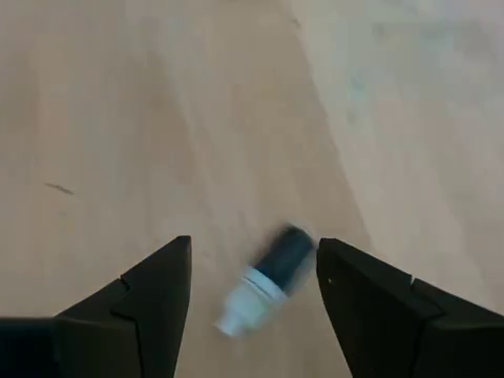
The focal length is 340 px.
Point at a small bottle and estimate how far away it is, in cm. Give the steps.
Pixel: (271, 278)
Endpoints: (228, 335), (306, 233)
Apparent size = sqrt((306 - 228)^2 + (335 - 233)^2) = 128 px
Physical size: about 5.3 cm
Distance from the camera = focal length * physical size / apparent size = 340 * 5.3 / 128 = 14.1 cm
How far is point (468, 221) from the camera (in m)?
0.161
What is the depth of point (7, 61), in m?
0.166
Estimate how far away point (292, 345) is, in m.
0.135
